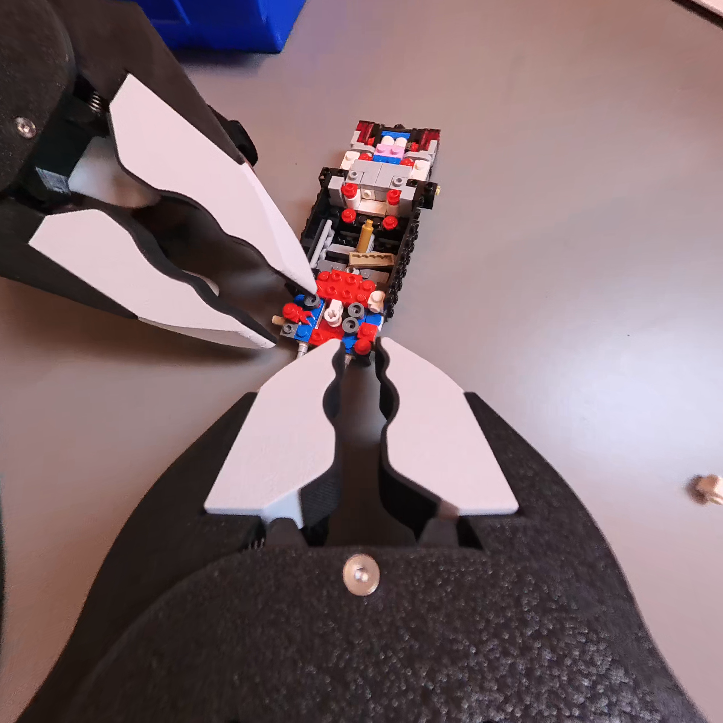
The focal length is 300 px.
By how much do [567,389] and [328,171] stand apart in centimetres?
16.7

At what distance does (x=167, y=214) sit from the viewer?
207 millimetres

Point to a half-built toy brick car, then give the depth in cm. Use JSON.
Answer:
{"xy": [368, 242], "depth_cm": 16.1}

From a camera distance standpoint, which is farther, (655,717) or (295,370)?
(295,370)

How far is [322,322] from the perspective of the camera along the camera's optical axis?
15.6cm

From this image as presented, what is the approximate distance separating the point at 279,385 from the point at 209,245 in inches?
5.72

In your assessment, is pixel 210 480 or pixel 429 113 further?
pixel 429 113

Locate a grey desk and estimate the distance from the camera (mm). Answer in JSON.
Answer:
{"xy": [548, 273], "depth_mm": 158}

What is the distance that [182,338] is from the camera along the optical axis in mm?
178

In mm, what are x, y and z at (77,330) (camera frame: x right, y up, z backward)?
(-179, 20, -191)

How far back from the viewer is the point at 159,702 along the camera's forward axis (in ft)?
0.12

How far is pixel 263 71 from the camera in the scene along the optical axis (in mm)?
233

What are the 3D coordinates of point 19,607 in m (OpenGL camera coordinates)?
(-0.167, -0.120, -0.148)

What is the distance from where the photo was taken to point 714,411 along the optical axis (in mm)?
131

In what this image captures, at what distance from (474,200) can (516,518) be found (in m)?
0.17

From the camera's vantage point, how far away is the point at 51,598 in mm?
148

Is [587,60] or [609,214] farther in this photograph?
[587,60]

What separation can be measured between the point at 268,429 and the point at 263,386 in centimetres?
2.0

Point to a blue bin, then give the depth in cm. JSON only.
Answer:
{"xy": [227, 23], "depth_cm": 21.5}

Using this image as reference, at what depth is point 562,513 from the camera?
62 mm
